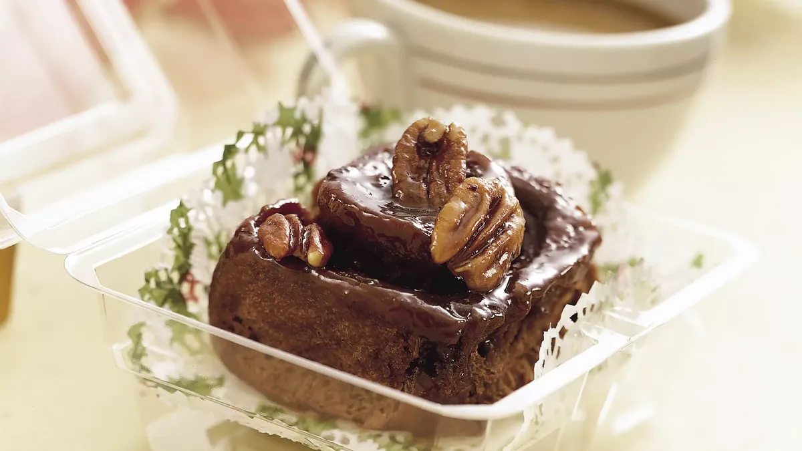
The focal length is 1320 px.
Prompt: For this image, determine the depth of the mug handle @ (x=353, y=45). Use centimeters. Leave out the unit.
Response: 40.9

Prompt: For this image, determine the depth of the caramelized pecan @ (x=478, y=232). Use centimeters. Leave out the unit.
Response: 30.5

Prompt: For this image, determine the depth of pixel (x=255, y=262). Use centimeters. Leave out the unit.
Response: 31.2

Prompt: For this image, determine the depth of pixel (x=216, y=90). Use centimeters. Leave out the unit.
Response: 45.8

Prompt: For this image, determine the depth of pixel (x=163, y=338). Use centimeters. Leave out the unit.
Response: 31.8

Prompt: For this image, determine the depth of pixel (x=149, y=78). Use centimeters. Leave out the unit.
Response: 43.0

